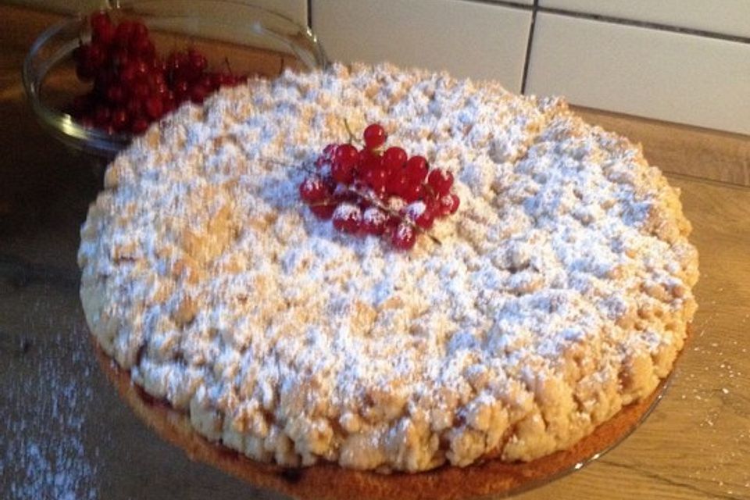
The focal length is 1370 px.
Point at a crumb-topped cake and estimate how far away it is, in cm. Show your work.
Position in the image: (374, 308)
Edges: (79, 261), (693, 284)
Size in the image = √((693 − 79)² + (284 − 261)²) = 614 px
Physical size ≈ 25.6 cm
Depth = focal length × physical size ÷ size in the image = 1370 × 25.6 ÷ 614 = 57.1 cm
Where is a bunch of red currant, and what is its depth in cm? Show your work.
Position in the image: (137, 77)
Edges: (76, 74), (244, 80)
Size in the image = √((244 − 76)² + (80 − 74)²) = 168 px
Physical size ≈ 9.1 cm
Depth = focal length × physical size ÷ size in the image = 1370 × 9.1 ÷ 168 = 74.2 cm
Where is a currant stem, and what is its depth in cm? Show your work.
Position in the image: (361, 196)
Edges: (262, 157), (442, 243)
Size in the image = √((442 − 262)² + (243 − 157)²) = 199 px
Physical size ≈ 8.6 cm
Depth = focal length × physical size ÷ size in the image = 1370 × 8.6 ÷ 199 = 59.2 cm
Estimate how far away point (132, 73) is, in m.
0.723
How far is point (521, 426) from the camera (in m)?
0.525
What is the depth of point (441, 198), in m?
0.600
